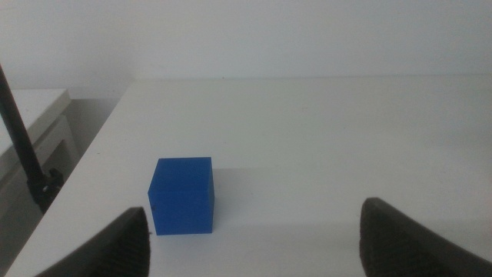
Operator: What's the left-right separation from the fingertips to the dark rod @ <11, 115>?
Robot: About 29.0 centimetres left.
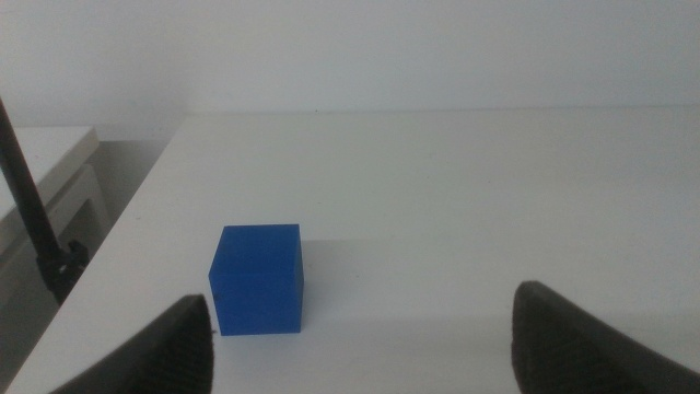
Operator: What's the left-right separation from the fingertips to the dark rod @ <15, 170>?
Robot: About 29.1 centimetres left.
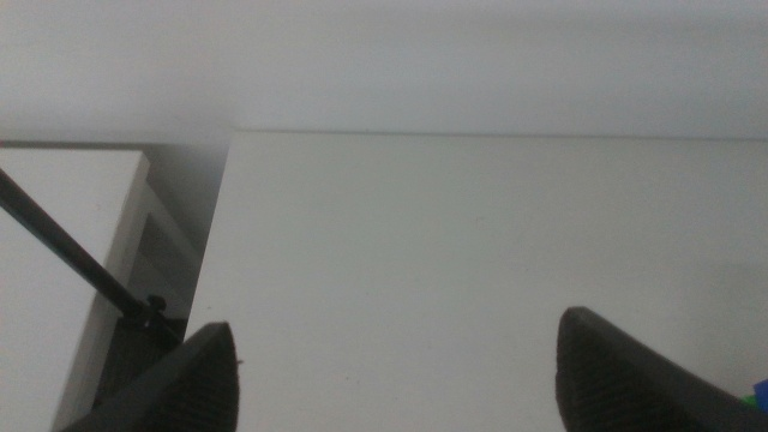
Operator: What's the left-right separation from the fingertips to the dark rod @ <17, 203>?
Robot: About 27.2 centimetres left.
